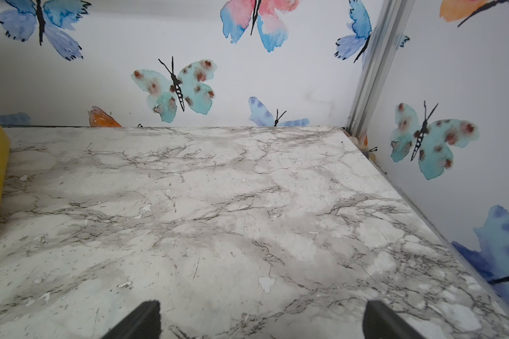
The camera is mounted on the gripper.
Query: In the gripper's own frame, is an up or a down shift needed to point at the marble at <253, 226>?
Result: Down.
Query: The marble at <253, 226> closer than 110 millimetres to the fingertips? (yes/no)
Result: No.
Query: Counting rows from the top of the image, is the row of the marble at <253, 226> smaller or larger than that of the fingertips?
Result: Smaller.
